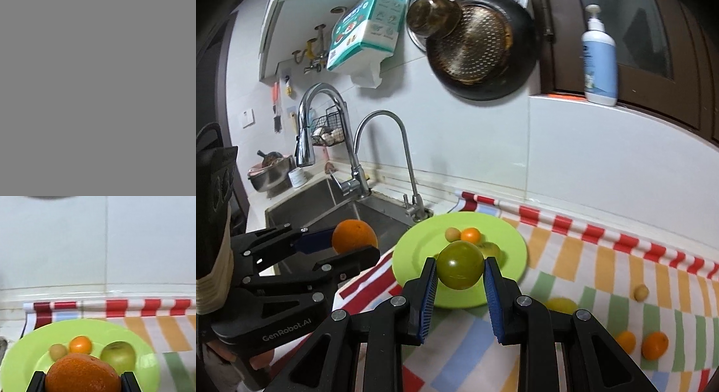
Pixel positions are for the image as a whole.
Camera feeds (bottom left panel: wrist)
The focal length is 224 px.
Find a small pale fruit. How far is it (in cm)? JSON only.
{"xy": [58, 350], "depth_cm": 32.6}
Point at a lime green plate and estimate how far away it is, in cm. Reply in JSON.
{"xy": [19, 360], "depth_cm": 32.2}
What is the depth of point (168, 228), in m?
0.368
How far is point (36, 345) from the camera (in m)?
0.353
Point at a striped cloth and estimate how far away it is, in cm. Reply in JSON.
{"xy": [159, 336], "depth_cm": 38.8}
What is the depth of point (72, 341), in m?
0.334
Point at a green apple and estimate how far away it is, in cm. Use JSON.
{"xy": [117, 356], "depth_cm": 28.3}
